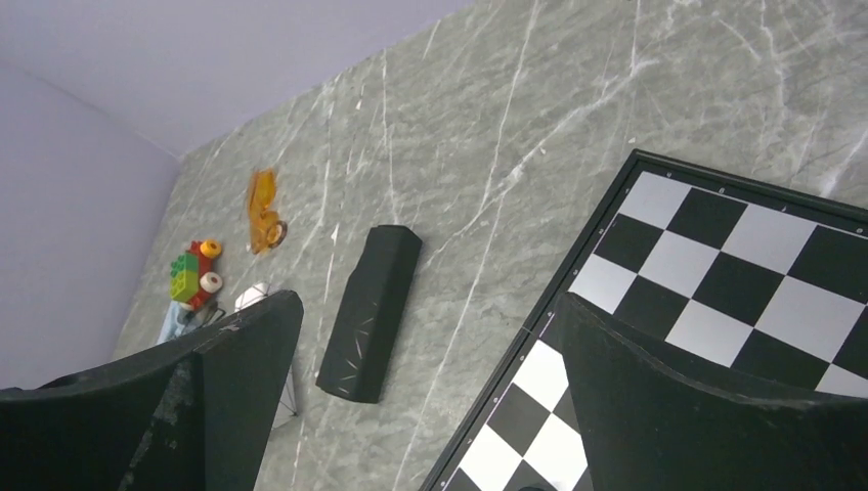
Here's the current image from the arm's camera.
Is the chessboard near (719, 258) sitting left or right of the fingertips? Use a full sentence.
Answer:
To center on the chessboard, the arm must translate right.
How far does the chessboard lie from the point of view of this shot? Use a full sentence.
Answer:
The chessboard has a depth from the camera of 27.2 cm.
